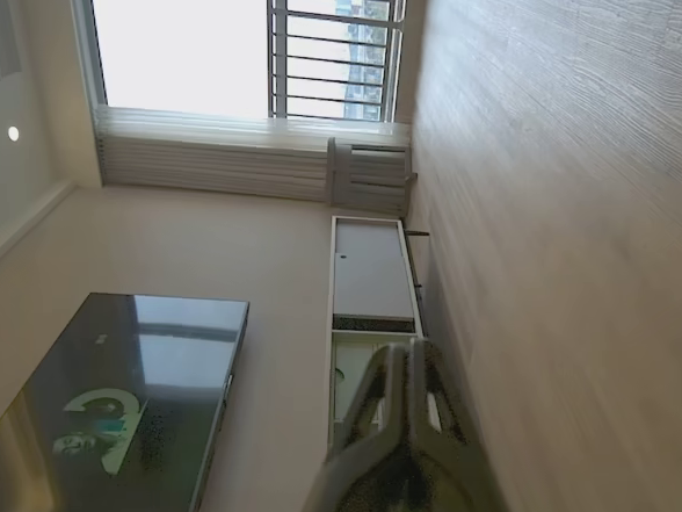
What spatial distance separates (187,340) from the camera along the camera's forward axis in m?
2.430

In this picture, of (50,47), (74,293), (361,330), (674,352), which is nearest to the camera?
(674,352)

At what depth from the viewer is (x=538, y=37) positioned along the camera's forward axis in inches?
56.23

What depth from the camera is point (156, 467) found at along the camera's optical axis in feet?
6.131

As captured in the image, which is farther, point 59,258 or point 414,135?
point 414,135

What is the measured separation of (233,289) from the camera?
2.896 metres

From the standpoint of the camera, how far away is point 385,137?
12.204 ft

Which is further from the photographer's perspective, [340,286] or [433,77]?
[433,77]

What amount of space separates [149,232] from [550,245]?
2619 mm

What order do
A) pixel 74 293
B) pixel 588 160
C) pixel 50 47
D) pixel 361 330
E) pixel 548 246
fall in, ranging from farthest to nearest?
pixel 50 47, pixel 74 293, pixel 361 330, pixel 548 246, pixel 588 160

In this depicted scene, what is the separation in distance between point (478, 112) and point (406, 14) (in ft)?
5.691

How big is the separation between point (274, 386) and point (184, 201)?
1.834 metres

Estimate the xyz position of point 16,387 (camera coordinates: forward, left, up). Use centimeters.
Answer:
(230.5, 123.1, -50.3)

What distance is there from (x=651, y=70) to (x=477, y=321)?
1.178m

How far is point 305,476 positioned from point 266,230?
1778 mm

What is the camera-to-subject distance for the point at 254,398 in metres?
2.242

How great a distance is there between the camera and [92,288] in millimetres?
2892

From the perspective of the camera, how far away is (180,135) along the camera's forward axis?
3.710m

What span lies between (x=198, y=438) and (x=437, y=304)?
120.2 cm

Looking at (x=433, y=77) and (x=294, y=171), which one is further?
(x=294, y=171)

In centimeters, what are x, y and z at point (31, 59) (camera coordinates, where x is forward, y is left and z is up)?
(344.3, 174.5, 111.4)

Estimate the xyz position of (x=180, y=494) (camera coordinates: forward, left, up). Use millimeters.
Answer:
(1784, 483, -725)

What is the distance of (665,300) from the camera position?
2.681 feet
